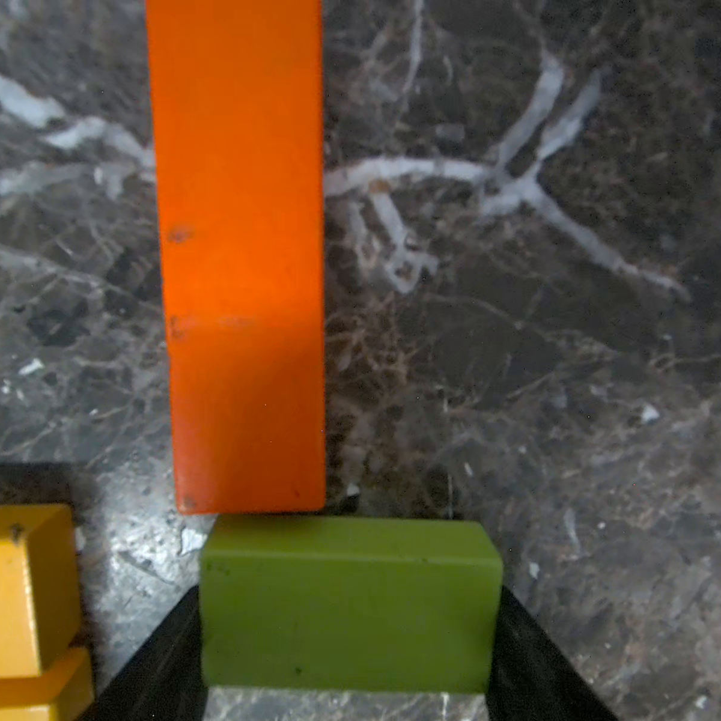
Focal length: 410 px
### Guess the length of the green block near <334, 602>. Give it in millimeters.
60 mm

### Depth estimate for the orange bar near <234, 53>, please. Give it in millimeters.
69 mm

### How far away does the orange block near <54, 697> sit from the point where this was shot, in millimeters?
85 mm

